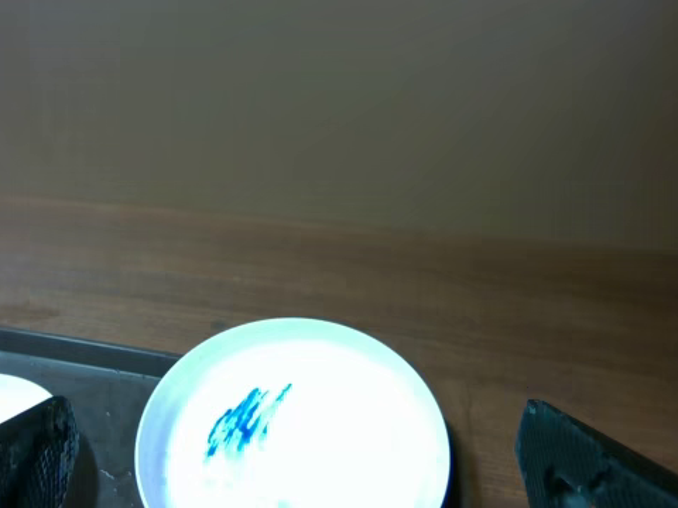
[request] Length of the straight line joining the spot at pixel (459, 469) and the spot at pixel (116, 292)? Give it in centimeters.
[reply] 35.0 cm
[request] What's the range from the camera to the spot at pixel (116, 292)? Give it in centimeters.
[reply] 44.6 cm
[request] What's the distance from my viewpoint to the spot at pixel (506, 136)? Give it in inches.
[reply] 22.2 in
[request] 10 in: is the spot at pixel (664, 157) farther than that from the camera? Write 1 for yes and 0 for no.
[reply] 1
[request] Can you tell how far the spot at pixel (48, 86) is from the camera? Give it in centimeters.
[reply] 56.7 cm
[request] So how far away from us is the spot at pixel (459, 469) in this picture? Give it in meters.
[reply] 0.301 m
